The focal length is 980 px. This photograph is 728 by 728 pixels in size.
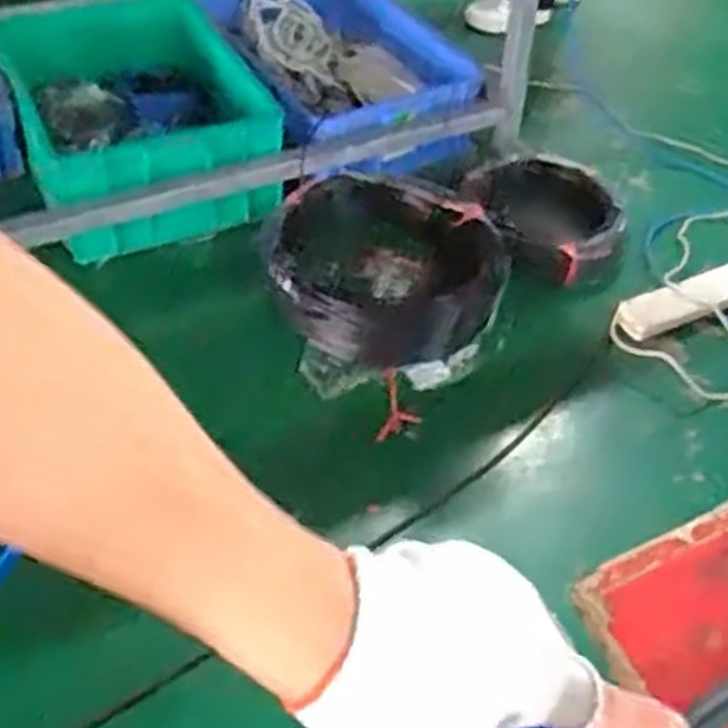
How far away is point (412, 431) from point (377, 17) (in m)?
1.16

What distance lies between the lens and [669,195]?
6.804 feet

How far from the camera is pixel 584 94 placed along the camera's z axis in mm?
2225

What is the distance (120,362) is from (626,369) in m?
1.37

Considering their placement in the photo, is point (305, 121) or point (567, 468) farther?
point (305, 121)

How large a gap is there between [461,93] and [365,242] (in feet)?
1.58

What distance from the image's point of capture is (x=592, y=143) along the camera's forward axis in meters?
2.15

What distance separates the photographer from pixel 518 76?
2234 millimetres

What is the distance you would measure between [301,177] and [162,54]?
45.6 cm

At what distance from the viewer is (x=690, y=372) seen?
63.98 inches

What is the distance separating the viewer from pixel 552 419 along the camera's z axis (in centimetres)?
158.9

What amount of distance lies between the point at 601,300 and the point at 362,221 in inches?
18.01

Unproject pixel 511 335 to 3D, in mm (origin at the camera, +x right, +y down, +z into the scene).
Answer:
(259, -51, 1686)

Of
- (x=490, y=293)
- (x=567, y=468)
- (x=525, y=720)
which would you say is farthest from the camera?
(x=490, y=293)

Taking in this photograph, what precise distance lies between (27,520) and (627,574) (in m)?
0.31

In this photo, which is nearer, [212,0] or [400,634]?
[400,634]

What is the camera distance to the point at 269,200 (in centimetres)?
181.7

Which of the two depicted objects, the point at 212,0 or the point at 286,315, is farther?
the point at 212,0

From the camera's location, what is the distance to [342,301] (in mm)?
1617

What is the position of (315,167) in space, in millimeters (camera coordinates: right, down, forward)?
(-88, -369, 1825)

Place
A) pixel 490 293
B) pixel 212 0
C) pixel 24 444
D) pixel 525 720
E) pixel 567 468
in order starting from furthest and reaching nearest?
pixel 212 0 > pixel 490 293 > pixel 567 468 > pixel 525 720 > pixel 24 444

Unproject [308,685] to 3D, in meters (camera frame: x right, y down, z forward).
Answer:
(-0.019, 0.118, 0.378)

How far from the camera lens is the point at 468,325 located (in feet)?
5.54
